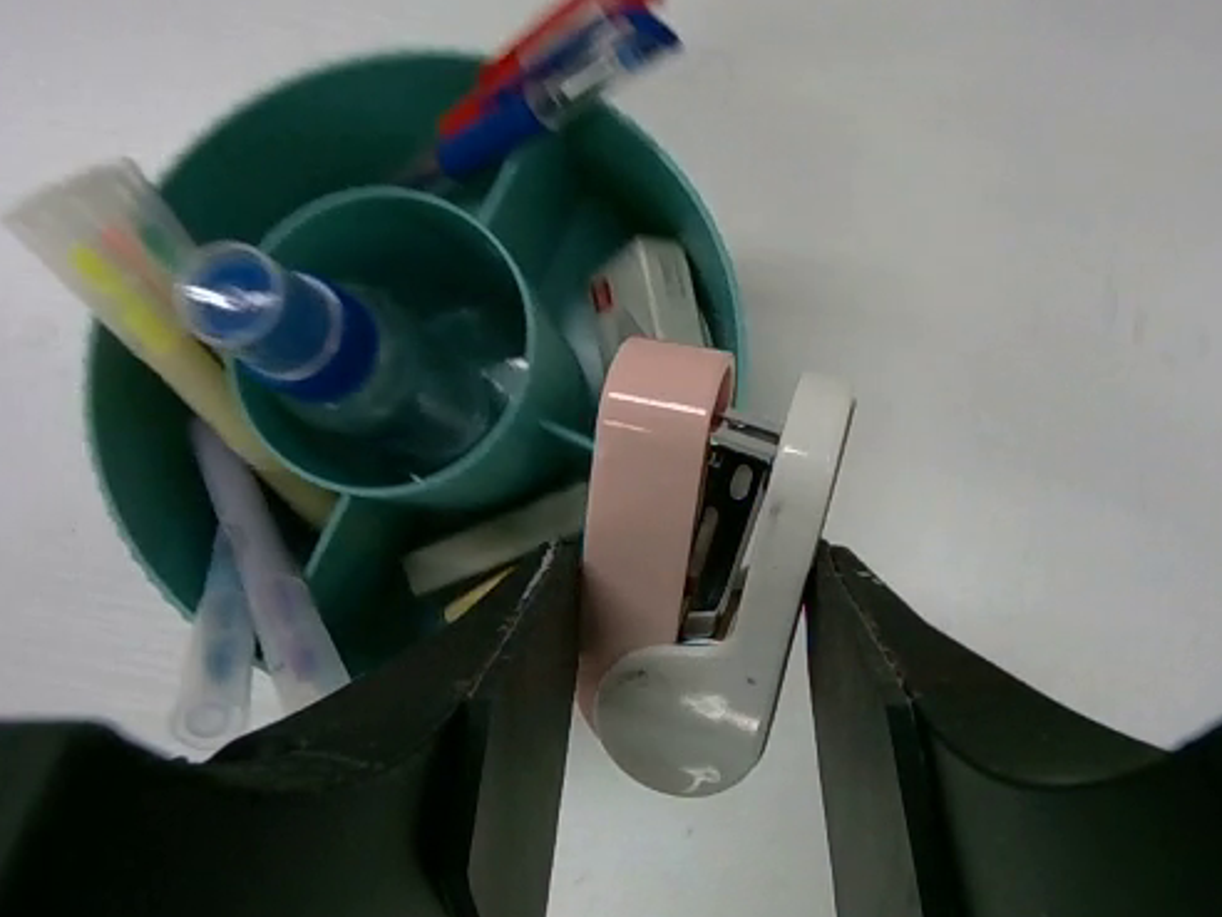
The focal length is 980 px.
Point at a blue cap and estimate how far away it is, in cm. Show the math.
Position in the image: (304, 334)
Edge pixels: (251, 372), (298, 273)
Size in pixels = √((298 − 251)² + (372 − 273)²) = 110 px
Physical size ≈ 1.9 cm
Distance from the camera = focal length × physical size / size in pixels = 980 × 1.9 / 110 = 16.9 cm
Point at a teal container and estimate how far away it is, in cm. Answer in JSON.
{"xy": [276, 177], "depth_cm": 24.7}
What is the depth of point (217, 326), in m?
0.15
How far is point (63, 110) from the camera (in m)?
0.32
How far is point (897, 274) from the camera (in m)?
0.32
